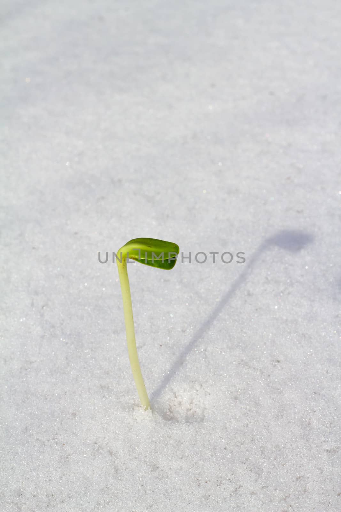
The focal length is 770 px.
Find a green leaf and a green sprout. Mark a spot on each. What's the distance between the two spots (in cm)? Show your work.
Green leaf: at (151, 252), depth ~ 25.9 cm
Green sprout: at (153, 260), depth ~ 26.1 cm
Gap across the image ~ 0.2 cm
Depth gap = 26.1 - 25.9 = 0.2 cm
Total distance = sqrt(gap across the image**2 + depth gap**2) = sqrt(0.2**2 + 0.2**2) = 0.3 cm
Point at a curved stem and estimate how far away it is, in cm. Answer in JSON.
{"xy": [131, 332], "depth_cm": 29.1}
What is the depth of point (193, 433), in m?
0.32
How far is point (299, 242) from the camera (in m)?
0.39
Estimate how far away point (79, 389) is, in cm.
33.3
